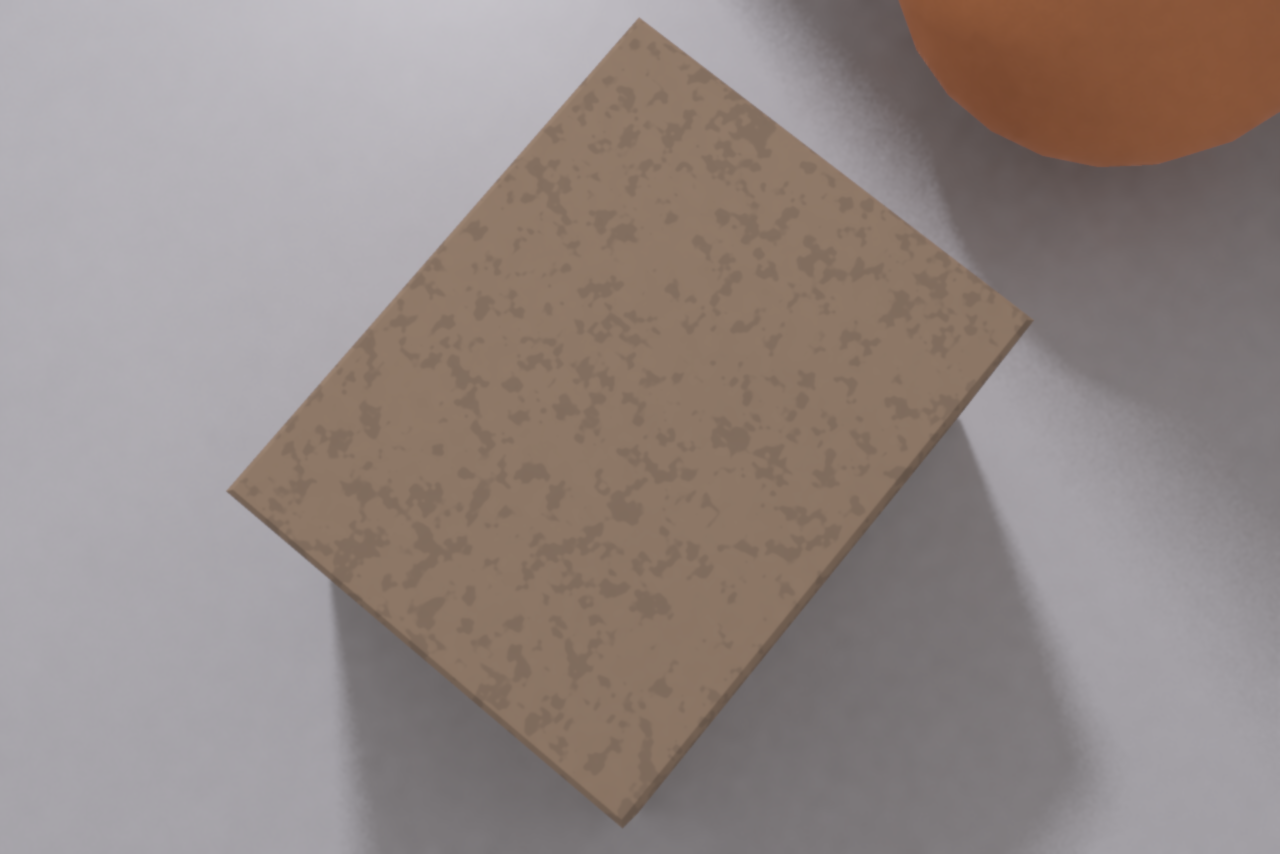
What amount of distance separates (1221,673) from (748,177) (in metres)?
0.122

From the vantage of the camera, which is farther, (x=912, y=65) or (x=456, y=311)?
(x=912, y=65)

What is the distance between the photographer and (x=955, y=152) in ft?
1.025

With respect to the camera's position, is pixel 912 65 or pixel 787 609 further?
pixel 912 65

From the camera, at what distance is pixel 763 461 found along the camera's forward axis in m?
0.235

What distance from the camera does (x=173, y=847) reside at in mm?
294

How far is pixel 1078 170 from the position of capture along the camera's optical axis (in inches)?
12.26

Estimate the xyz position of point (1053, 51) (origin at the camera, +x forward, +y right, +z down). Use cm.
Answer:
(26.0, 6.0, -5.5)

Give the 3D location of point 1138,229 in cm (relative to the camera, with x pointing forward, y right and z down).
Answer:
(30.9, 8.6, -3.4)

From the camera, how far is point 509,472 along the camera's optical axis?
0.235 m

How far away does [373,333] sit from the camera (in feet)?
0.785

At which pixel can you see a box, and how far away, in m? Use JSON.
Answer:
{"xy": [630, 417], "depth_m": 0.236}

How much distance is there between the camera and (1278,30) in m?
0.256

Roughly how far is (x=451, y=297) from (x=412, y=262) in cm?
7.4

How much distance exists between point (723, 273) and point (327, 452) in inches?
2.27

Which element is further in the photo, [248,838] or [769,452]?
[248,838]

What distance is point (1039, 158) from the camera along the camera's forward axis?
312mm

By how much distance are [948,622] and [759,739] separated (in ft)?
0.121
